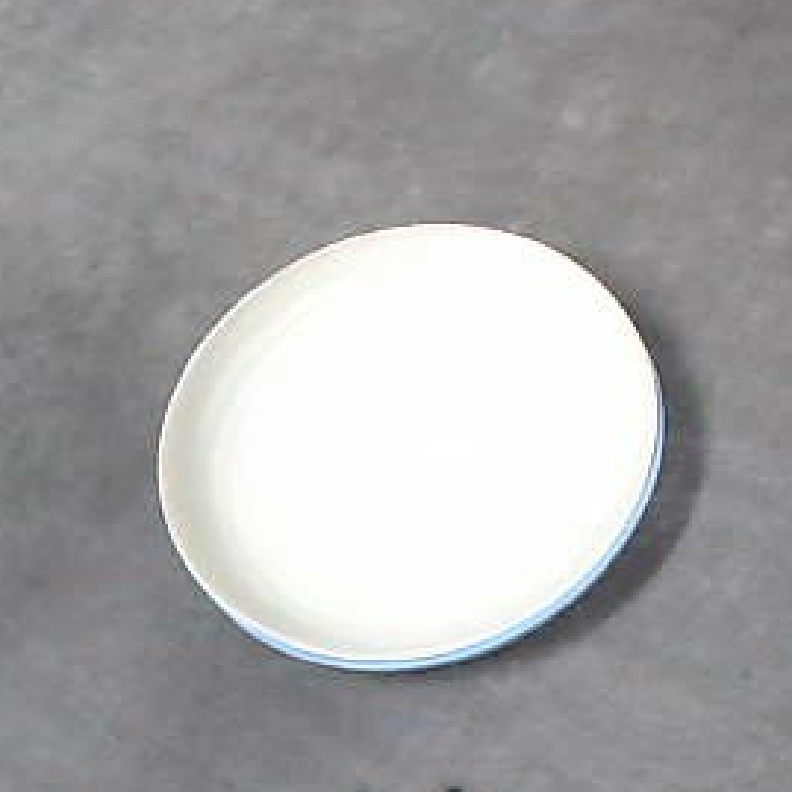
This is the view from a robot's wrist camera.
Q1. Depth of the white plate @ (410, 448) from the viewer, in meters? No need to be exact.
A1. 0.54

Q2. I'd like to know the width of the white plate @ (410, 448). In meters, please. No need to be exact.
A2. 0.20

